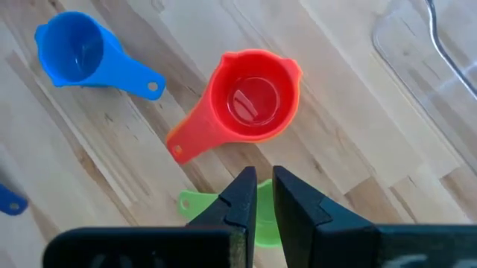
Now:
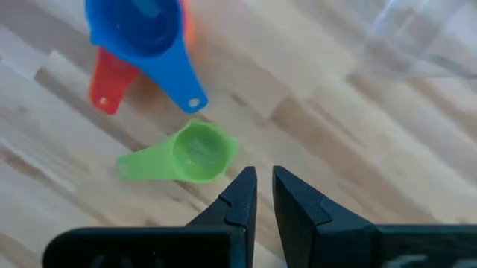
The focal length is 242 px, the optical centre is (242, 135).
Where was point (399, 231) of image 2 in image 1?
on the gripper
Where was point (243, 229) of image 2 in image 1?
on the gripper
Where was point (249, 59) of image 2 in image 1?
[339, 130]
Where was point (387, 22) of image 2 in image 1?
out of view
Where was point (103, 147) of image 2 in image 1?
[168, 173]
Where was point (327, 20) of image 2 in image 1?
[436, 112]
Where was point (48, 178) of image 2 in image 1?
[109, 186]
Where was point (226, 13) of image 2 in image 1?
[329, 78]
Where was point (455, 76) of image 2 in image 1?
out of view
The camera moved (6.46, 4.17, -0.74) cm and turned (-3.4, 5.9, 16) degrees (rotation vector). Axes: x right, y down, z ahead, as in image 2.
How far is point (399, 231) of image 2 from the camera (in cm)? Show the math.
Match in image 1: it moves with the camera, so can't triangulate
Estimated depth ≈ 3.5 cm
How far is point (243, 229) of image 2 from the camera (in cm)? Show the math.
Match in image 1: it moves with the camera, so can't triangulate
Estimated depth ≈ 5.6 cm
